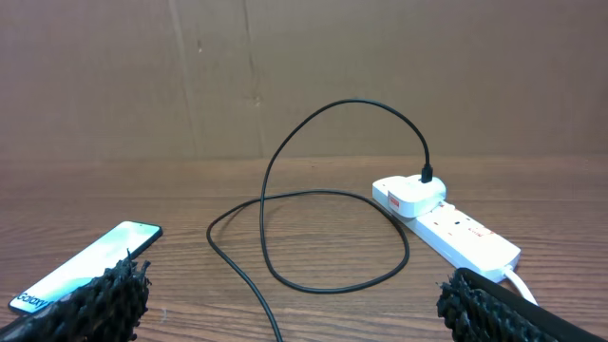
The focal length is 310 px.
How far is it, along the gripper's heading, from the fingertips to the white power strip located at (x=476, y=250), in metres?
I'd say 0.187 metres.
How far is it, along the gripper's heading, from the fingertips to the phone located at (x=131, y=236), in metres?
I'd say 0.270 metres.
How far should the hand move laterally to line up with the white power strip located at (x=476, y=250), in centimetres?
It comes to 18.3 centimetres right.
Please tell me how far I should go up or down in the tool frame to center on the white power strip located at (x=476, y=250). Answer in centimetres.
Move the gripper 14.0 centimetres down.
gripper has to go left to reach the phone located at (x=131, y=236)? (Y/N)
Y
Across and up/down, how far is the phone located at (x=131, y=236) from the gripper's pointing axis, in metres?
You'd move 0.234 metres left and 0.185 metres down.
